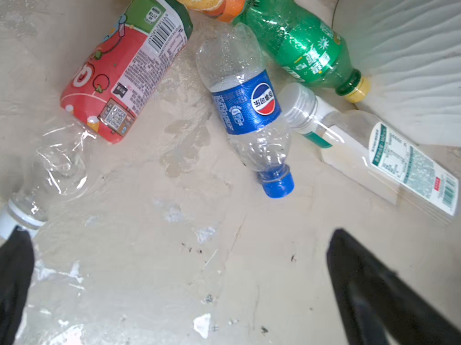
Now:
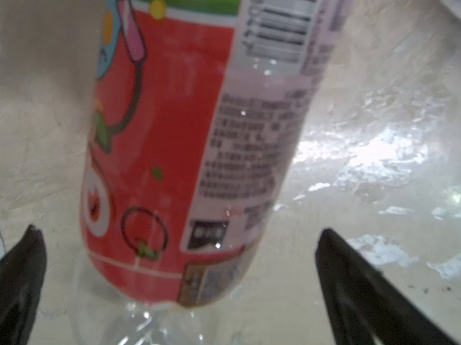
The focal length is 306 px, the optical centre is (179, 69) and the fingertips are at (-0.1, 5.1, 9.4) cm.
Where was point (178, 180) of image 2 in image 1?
[120, 68]
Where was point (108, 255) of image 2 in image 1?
[81, 92]
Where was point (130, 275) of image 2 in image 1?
[88, 98]
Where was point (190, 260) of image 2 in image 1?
[111, 97]
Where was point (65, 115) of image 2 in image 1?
[51, 77]
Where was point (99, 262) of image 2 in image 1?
[74, 96]
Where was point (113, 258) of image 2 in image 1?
[83, 92]
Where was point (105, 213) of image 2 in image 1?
[88, 77]
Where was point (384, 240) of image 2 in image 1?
[174, 206]
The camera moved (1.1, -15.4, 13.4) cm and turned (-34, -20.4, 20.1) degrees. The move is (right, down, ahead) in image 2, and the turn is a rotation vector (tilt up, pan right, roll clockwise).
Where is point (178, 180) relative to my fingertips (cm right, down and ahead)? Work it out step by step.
In image 1: (120, 68)
Lens distortion: small
Corrected for the turn = (120, 68) rotated by (34, 20.4, -20.1) degrees = (197, -131)
Parallax in y = -131 - 180 = -311 px
Pixels from centre = -131 - 69 = -200 px
Depth = (focal length × move down - pixels from centre × move ahead) / parallax = (306 × (-15.4) - (-200) × 13.4) / (-311) = (-4712.4 - (-2680)) / (-311) = -2032.4 / (-311) = 6.5 cm
Right of the camera ≈ 0.0 cm
Down from the camera ≈ 2.2 cm
Offset = (right, down, depth) - fingertips = (0.0, 2.2, 6.5) - (-0.1, 5.1, 9.4) = (0.1, -2.9, -2.9) cm
Between the fingers? no
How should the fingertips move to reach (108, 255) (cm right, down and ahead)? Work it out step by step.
In image 1: (81, 92)
Lens distortion: small
Corrected for the turn = (81, 92) rotated by (34, 20.4, -20.1) degrees = (170, -83)
Parallax in y = -83 - 255 = -338 px
Pixels from centre = -83 - 69 = -152 px
Depth = (focal length × move down - pixels from centre × move ahead) / parallax = (306 × (-15.4) - (-152) × 13.4) / (-338) = (-4712.4 - (-2036.8)) / (-338) = -2675.6 / (-338) = 7.9 cm
Right of the camera ≈ -1.8 cm
Down from the camera ≈ 4.5 cm
Offset = (right, down, depth) - fingertips = (-1.8, 4.5, 7.9) - (-0.1, 5.1, 9.4) = (-1.7, -0.6, -1.5) cm
Between the fingers? maybe
